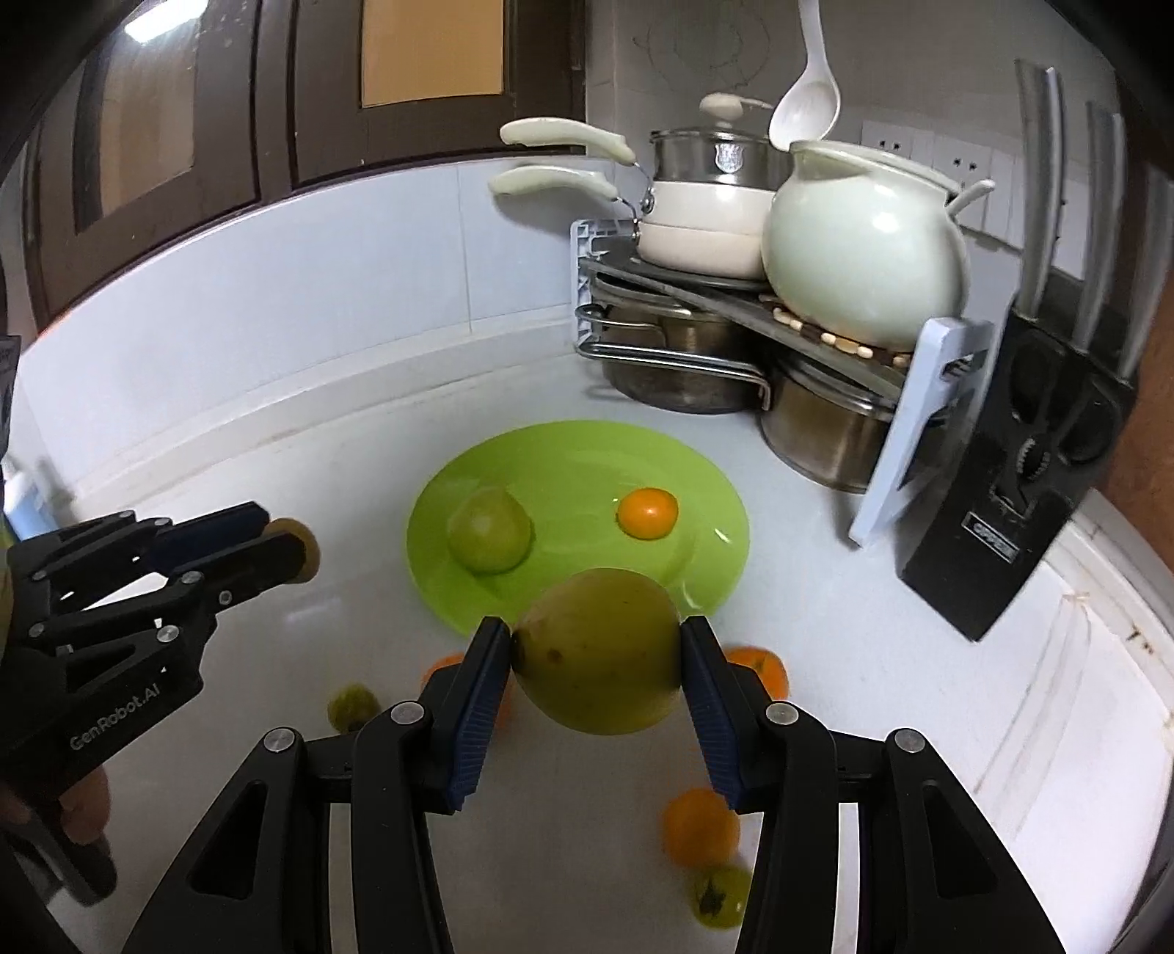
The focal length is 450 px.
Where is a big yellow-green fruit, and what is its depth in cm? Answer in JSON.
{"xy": [596, 643], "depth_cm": 10.5}
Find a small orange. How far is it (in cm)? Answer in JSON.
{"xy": [698, 829], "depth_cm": 13.8}
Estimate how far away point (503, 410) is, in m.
0.433
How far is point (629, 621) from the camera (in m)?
0.108
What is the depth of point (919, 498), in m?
0.328
